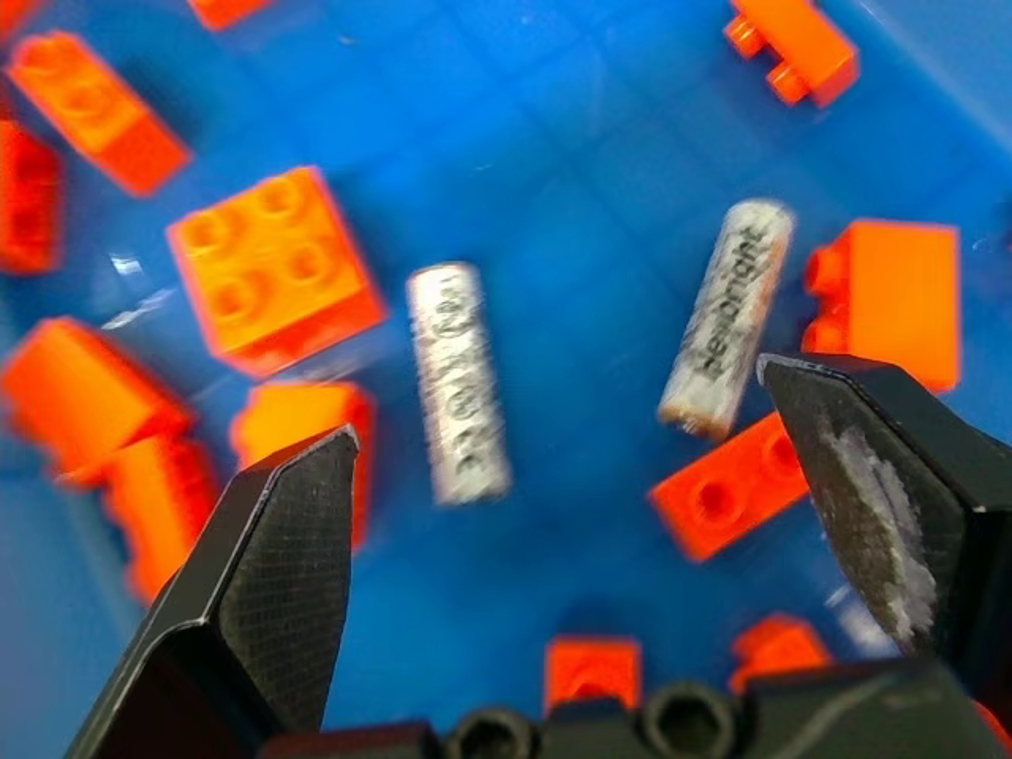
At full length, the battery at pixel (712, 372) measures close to 5.1 centimeters.
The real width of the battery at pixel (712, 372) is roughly 1.4 centimeters.
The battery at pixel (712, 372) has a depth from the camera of 11.8 centimeters.
